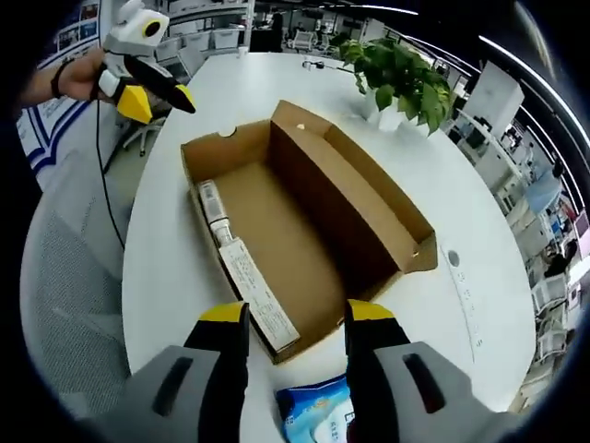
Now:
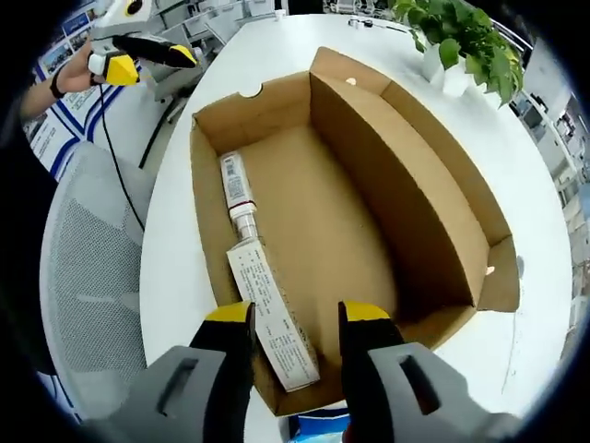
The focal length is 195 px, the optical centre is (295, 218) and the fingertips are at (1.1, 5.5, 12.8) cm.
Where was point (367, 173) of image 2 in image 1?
[312, 196]
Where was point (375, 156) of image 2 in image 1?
[317, 184]
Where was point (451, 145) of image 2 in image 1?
[378, 173]
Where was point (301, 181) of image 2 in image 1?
[263, 203]
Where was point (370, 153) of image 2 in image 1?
[314, 182]
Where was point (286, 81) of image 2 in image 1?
[253, 126]
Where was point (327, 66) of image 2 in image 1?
[284, 116]
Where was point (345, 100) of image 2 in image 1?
[295, 142]
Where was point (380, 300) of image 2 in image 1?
[328, 284]
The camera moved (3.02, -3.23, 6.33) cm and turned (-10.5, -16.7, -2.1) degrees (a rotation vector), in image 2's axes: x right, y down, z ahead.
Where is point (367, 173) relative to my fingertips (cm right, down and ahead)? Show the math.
Same point in image 1: (312, 196)
Lens distortion: too large to triangulate
Depth ≈ 18.2 cm
Right of the camera ≈ 7.1 cm
Down from the camera ≈ -4.5 cm
From the fingertips = (right, down, depth) − fingertips = (7.1, -4.5, 18.2) − (1.1, 5.5, 12.8) = (6.0, -10.0, 5.4) cm
Would closing now pinch that exact spot? no
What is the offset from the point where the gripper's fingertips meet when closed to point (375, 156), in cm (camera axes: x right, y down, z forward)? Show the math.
Same point in image 1: (317, 184)
Lens distortion: too large to triangulate
Depth ≈ 15.7 cm
Right of the camera ≈ 7.1 cm
Down from the camera ≈ -5.5 cm
From the fingertips = (right, down, depth) − fingertips = (7.1, -5.5, 15.7) − (1.1, 5.5, 12.8) = (6.0, -11.0, 2.9) cm
Would closing now pinch that exact spot? no
